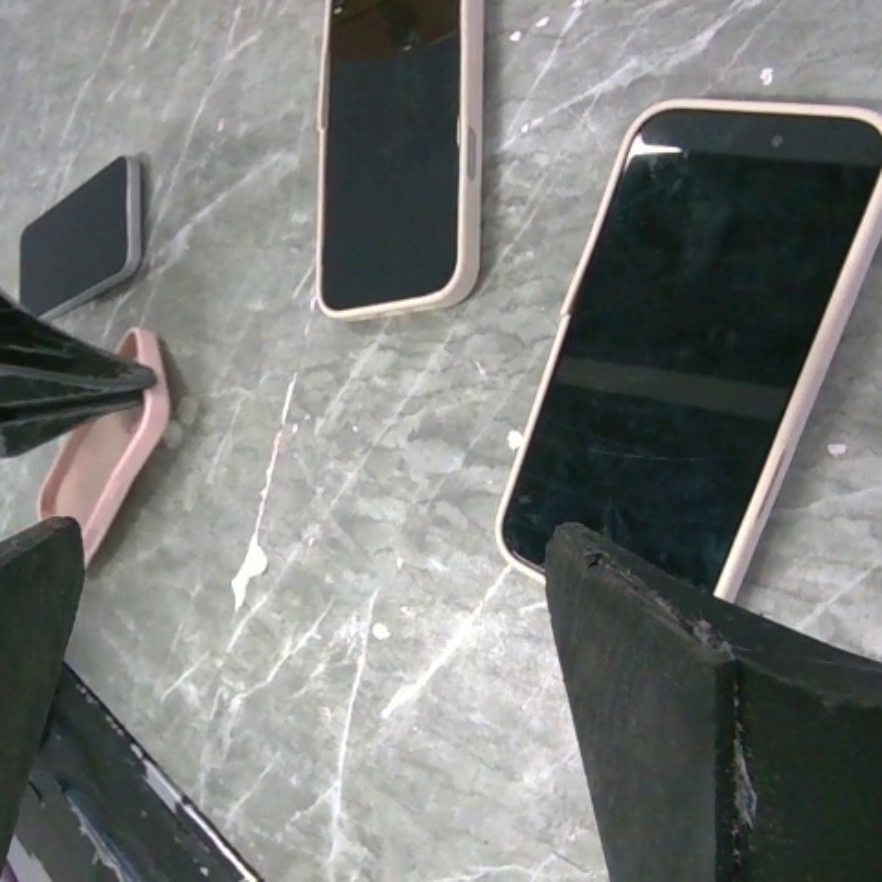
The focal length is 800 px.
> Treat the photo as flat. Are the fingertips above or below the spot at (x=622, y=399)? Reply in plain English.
The fingertips appear below the spot at (x=622, y=399) in the photo.
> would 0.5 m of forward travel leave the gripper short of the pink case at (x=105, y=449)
No.
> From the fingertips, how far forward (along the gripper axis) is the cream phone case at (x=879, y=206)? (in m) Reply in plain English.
It's 0.088 m.
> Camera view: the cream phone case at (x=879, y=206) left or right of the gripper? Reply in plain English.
It's right for the cream phone case at (x=879, y=206).
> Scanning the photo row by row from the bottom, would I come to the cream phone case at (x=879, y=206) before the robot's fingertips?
No.
